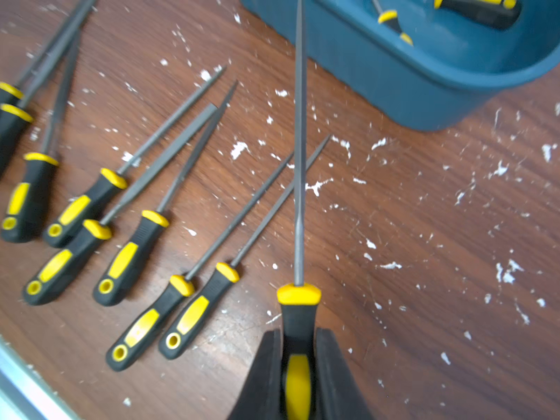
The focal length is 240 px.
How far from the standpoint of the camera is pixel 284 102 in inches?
7.70

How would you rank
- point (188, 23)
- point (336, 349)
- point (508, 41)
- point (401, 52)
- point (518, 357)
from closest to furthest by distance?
1. point (336, 349)
2. point (401, 52)
3. point (518, 357)
4. point (508, 41)
5. point (188, 23)

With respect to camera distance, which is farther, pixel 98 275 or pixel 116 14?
pixel 116 14

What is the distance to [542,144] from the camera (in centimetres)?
17.4

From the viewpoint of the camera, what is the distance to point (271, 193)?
0.590ft

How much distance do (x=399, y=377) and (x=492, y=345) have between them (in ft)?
0.21

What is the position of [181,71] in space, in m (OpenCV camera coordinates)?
(-0.086, -0.114, 0.209)

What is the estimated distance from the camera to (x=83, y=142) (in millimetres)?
199

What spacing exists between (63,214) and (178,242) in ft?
0.27

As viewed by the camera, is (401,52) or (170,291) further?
(170,291)

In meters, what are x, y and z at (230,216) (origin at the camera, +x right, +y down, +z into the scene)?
(-0.036, 0.004, 0.178)

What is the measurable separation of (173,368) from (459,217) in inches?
8.71

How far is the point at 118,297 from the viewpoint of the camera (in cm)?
15.7

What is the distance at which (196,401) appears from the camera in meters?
0.15

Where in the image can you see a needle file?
(299, 163)

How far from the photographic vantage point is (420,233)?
16.7cm

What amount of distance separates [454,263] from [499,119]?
114 mm

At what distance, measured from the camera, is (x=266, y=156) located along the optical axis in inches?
7.34
